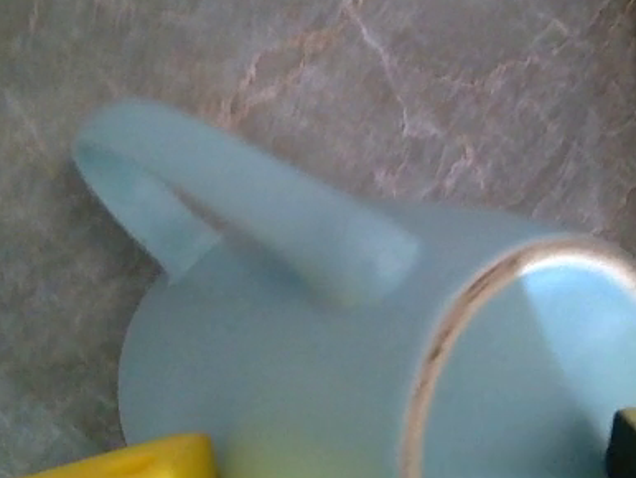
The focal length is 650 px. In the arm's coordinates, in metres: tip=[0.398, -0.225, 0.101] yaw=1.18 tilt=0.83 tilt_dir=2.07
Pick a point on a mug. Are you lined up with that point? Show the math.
Mug: at (294, 421)
Where the gripper would land if lowered straight down: (408, 447)
Error right in the image: about -0.018 m
Error up in the image: about 0.005 m
Image right, in the arm's axes = (cos(yaw), sin(yaw)) = (cos(1.18), sin(1.18)) = (0.381, 0.925)
Image up, in the arm's axes = (-sin(yaw), cos(yaw)) = (-0.925, 0.381)
Move = error right * image right + error up * image up = -0.018 * (0.381, 0.925) + 0.005 * (-0.925, 0.381) = (-0.011, -0.015) m
Target = tip + move = (0.398, -0.225) + (-0.011, -0.015) = (0.387, -0.240) m
Length of the move = sqrt((-0.011)^2 + (-0.015)^2) = 0.019 m
Lined up (within 0.02 m)? 0.019 < 0.02, so yes
